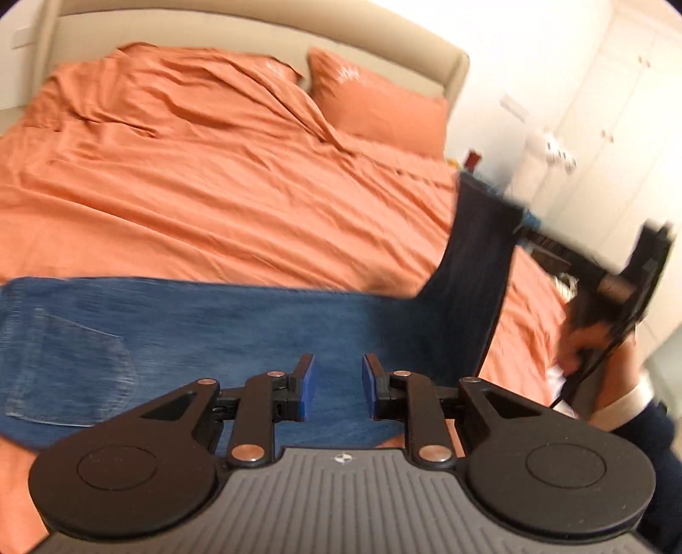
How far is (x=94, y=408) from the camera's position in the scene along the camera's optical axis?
0.23 m

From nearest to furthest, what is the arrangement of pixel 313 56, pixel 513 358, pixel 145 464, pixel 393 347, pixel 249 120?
pixel 145 464 < pixel 393 347 < pixel 513 358 < pixel 249 120 < pixel 313 56

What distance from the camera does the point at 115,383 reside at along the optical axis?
0.840ft

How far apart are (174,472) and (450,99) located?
166.7 centimetres

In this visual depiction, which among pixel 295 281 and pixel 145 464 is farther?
pixel 295 281

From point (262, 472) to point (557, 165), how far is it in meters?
2.00

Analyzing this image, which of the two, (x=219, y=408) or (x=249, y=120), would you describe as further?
(x=249, y=120)

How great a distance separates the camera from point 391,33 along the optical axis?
101.1 centimetres

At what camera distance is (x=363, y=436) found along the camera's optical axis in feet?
1.04

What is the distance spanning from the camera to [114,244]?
36.9 cm

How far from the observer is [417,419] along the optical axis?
7.3cm

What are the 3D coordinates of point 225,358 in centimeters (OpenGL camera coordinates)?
(-13.0, -8.6, -34.2)

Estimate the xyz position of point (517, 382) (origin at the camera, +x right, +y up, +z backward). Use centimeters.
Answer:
(31.7, -17.4, -47.6)

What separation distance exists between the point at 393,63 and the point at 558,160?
3.416 ft

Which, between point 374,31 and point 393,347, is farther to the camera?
point 374,31

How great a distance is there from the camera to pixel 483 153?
66.76 inches

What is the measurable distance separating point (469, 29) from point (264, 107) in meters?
1.21

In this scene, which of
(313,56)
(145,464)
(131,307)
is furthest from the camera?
(313,56)

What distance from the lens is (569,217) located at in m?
1.73

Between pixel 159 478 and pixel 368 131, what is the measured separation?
1.15 m

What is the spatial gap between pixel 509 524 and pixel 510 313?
68.0 cm

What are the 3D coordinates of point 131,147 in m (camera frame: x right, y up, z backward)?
(-0.441, 0.289, -0.520)

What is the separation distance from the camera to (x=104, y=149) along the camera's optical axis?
492 millimetres
